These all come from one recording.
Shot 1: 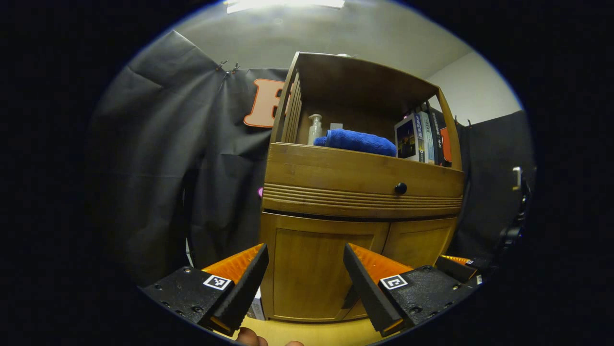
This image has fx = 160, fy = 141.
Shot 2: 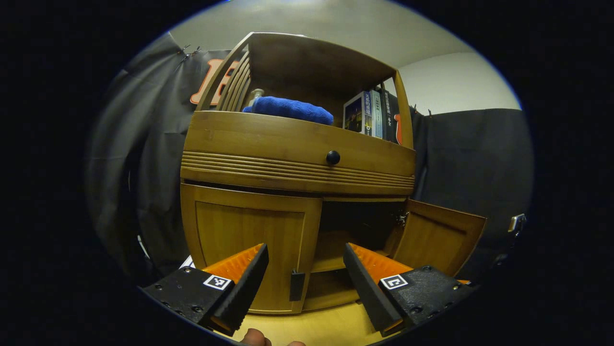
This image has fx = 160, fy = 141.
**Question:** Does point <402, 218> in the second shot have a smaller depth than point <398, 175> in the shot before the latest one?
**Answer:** no

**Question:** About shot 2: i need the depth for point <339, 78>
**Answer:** 52.9 cm

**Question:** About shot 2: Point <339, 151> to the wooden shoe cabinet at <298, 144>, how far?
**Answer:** 8.1 cm

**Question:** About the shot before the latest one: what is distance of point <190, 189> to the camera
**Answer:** 48.1 cm

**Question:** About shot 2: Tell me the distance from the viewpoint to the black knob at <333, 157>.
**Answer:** 26.1 cm

